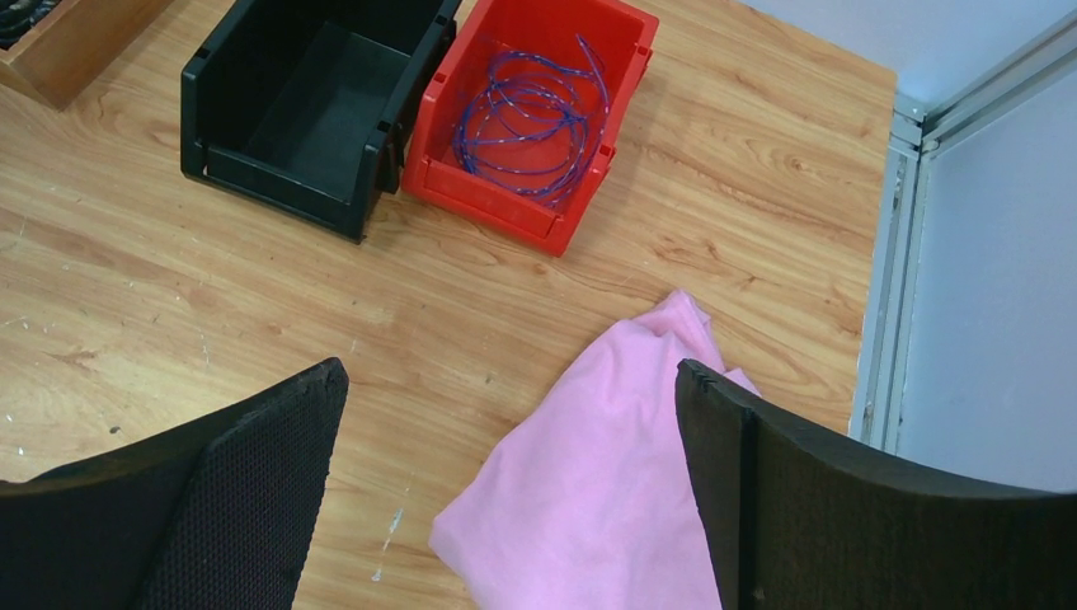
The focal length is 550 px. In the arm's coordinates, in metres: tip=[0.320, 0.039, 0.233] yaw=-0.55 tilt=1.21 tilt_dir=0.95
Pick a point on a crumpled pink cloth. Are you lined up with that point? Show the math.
Crumpled pink cloth: pixel (597, 496)
Going straight down, the gripper lands at: (457, 442)
Offset right in the picture ≈ 0.085 m
Offset up in the picture ≈ -0.033 m
Picture right, in the arm's axes = (cos(yaw), sin(yaw)) = (cos(-0.55), sin(-0.55)) = (0.853, -0.523)
Picture up, in the arm's axes = (-sin(yaw), cos(yaw)) = (0.523, 0.853)
Move = offset right × picture right + offset up × picture up = 0.085 × (0.853, -0.523) + (-0.033) × (0.523, 0.853) = (0.055, -0.073) m
New position = tip + move = (0.320, 0.039) + (0.055, -0.073) = (0.375, -0.034) m
Distance to move = √(0.055² + (-0.073)²) = 0.091 m
Lined up (within 0.02 m)? 0.091 ≥ 0.02, so no
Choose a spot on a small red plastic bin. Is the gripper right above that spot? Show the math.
Small red plastic bin: pixel (508, 210)
Going straight down, the gripper lands at: (457, 442)
Offset right in the picture ≈ 0.023 m
Offset up in the picture ≈ 0.150 m
Picture right, in the arm's axes = (cos(yaw), sin(yaw)) = (cos(-0.55), sin(-0.55)) = (0.853, -0.523)
Picture up, in the arm's axes = (-sin(yaw), cos(yaw)) = (0.523, 0.853)
Move = offset right × picture right + offset up × picture up = 0.023 × (0.853, -0.523) + 0.150 × (0.523, 0.853) = (0.098, 0.116) m
New position = tip + move = (0.320, 0.039) + (0.098, 0.116) = (0.418, 0.155) m
Distance to move = √(0.098² + 0.116²) = 0.152 m
Lined up (within 0.02 m)? 0.152 ≥ 0.02, so no
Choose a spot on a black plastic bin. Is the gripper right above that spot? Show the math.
Black plastic bin: pixel (273, 172)
Going straight down, the gripper lands at: (457, 442)
Offset right in the picture ≈ -0.126 m
Offset up in the picture ≈ 0.155 m
Picture right, in the arm's axes = (cos(yaw), sin(yaw)) = (cos(-0.55), sin(-0.55)) = (0.853, -0.523)
Picture up, in the arm's axes = (-sin(yaw), cos(yaw)) = (0.523, 0.853)
Move = offset right × picture right + offset up × picture up = -0.126 × (0.853, -0.523) + 0.155 × (0.523, 0.853) = (-0.026, 0.198) m
New position = tip + move = (0.320, 0.039) + (-0.026, 0.198) = (0.294, 0.237) m
Distance to move = √((-0.026)² + 0.198²) = 0.200 m
Lined up (within 0.02 m)? 0.200 ≥ 0.02, so no
